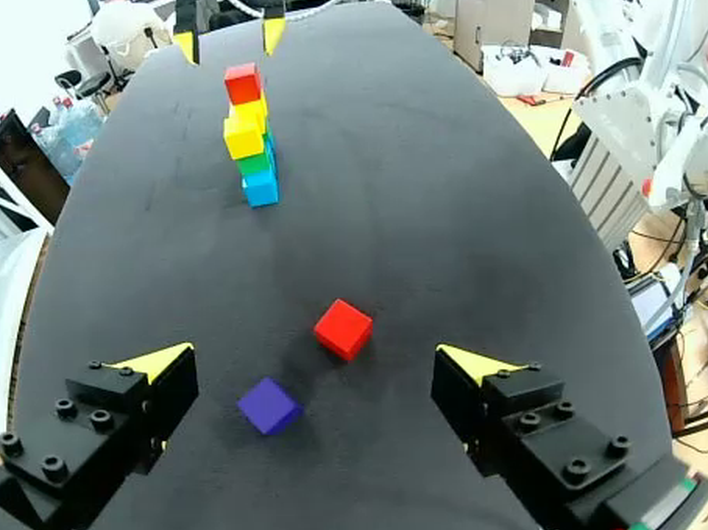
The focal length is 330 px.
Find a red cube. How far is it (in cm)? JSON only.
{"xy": [345, 328], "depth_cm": 22.4}
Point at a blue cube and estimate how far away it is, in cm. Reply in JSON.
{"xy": [261, 190], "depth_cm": 32.5}
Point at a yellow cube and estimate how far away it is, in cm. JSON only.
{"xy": [244, 137], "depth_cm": 28.3}
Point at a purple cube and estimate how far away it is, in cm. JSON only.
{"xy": [269, 406], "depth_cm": 19.6}
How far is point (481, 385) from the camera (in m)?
0.07
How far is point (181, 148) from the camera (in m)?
0.43
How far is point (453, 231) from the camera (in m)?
0.29
